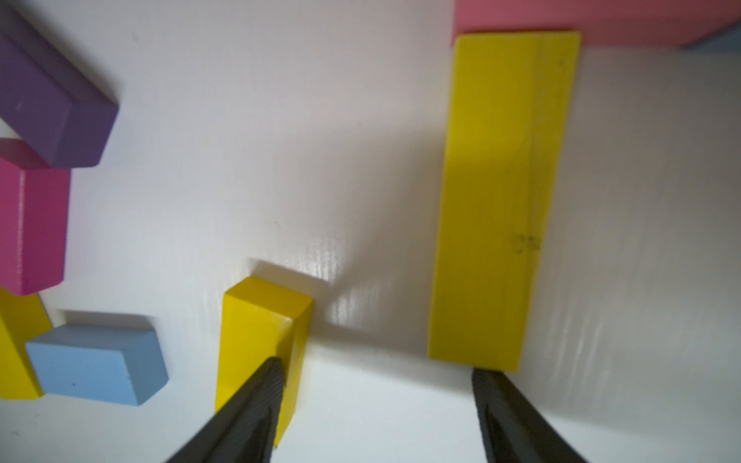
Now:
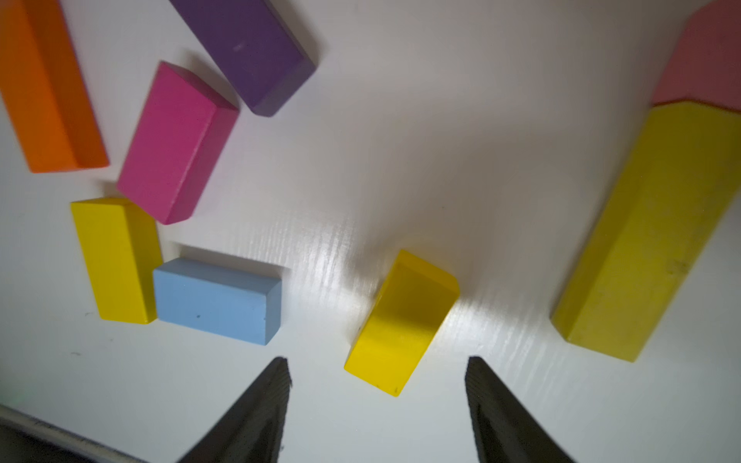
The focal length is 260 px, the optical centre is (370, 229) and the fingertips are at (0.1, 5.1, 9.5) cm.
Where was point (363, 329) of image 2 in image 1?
[219, 373]
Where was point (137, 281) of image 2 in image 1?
[17, 356]
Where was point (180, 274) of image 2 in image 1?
[48, 344]
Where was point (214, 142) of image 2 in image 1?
[50, 204]
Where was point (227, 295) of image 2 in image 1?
[90, 358]
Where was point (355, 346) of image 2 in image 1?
[218, 393]
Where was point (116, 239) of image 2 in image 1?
out of view
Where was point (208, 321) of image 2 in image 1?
[85, 388]
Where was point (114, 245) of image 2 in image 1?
out of view
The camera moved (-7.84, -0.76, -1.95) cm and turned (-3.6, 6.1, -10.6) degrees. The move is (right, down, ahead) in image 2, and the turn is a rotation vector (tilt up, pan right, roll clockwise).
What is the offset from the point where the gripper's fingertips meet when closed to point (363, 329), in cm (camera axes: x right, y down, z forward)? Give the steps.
In image 1: (219, 373)
Lens distortion: small
With the camera's turn undone = (219, 373) rotated by (3.6, -6.1, 10.6) degrees = (161, 329)
Parallax in x = 161 - 363 = -202 px
Pixels from centre = 161 - 370 = -209 px
Depth = (focal length * move right - pixels from centre * move ahead) / parallax = (260 * (-7.84) - (-209) * (-1.95)) / (-202) = (-2038.4 - 407.55) / (-202) = -2445.95 / (-202) = 12.1 cm
Right of the camera ~ -0.3 cm
Down from the camera ~ 4.3 cm
From the fingertips = (right, down, depth) - fingertips = (-0.3, 4.3, 12.1) - (0.1, 5.1, 9.5) = (-0.4, -0.8, 2.6) cm
If I closed now, would that point be between the fingertips? no
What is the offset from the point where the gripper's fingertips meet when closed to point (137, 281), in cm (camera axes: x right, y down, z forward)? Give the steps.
In image 1: (17, 356)
Lens distortion: small
With the camera's turn undone = (17, 356) rotated by (3.6, -6.1, 10.6) degrees = (-85, 278)
Parallax in x = -85 - 137 = -222 px
Pixels from centre = -85 - 370 = -455 px
Depth = (focal length * move right - pixels from centre * move ahead) / parallax = (260 * (-7.84) - (-455) * (-1.95)) / (-222) = (-2038.4 - 887.25) / (-222) = -2925.65 / (-222) = 13.2 cm
Right of the camera ~ -11.9 cm
Down from the camera ~ 2.4 cm
From the fingertips = (right, down, depth) - fingertips = (-11.9, 2.4, 13.2) - (0.1, 5.1, 9.5) = (-12.0, -2.7, 3.7) cm
If I closed now, would that point be between the fingertips? no
